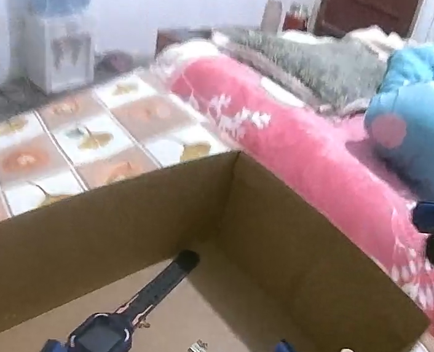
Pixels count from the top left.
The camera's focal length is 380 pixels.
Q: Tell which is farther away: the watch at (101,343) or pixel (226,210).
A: Pixel (226,210) lies farther out.
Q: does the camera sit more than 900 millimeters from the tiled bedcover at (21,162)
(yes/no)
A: no
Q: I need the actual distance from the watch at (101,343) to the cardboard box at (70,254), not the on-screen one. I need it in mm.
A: roughly 74 millimeters
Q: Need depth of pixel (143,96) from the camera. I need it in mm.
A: Close to 594 millimeters.
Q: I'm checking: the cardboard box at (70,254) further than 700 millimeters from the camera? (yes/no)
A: no
